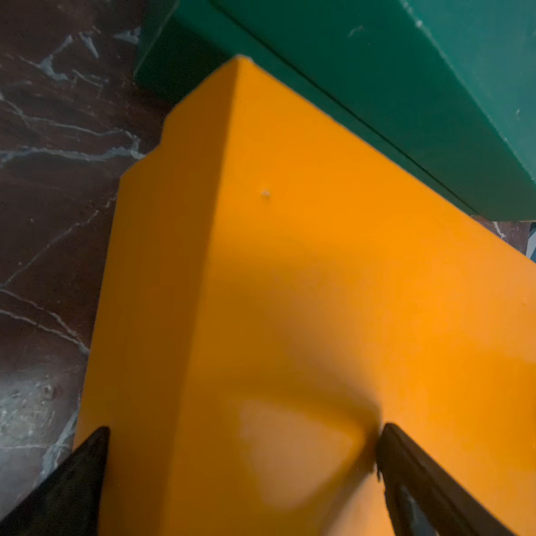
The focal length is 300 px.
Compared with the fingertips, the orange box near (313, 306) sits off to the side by 1.8 centimetres right.
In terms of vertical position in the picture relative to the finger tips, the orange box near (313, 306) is further up.
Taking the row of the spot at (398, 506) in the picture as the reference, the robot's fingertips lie above it.
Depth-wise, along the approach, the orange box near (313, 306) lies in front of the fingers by 0.6 centimetres.
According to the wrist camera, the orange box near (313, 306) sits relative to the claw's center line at 4.2 centimetres up.
